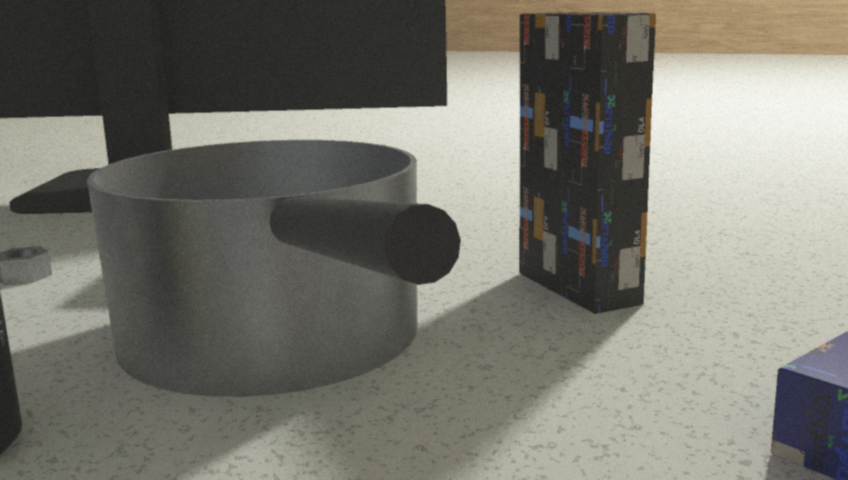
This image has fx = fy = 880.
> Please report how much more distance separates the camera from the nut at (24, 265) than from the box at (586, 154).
9.7 cm
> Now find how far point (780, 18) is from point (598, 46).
214.1 cm
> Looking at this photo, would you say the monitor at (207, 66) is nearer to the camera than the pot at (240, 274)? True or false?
false
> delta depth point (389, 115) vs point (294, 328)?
96.9 cm
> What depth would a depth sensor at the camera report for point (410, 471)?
34.4 cm
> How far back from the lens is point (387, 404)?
40.1 cm
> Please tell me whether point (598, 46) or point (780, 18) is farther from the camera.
point (780, 18)
